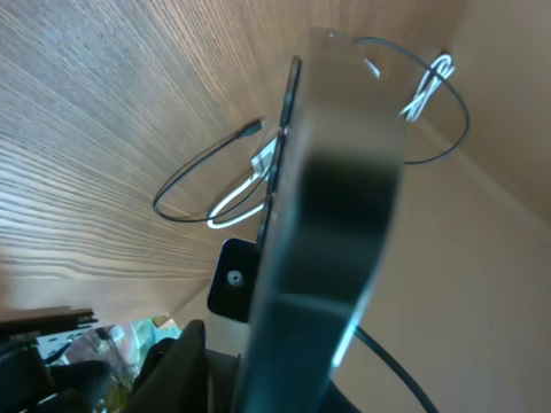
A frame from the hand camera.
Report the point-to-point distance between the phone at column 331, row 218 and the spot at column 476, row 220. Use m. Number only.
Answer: 0.902
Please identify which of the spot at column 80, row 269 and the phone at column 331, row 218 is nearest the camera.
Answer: phone at column 331, row 218
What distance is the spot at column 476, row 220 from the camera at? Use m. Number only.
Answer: 0.838
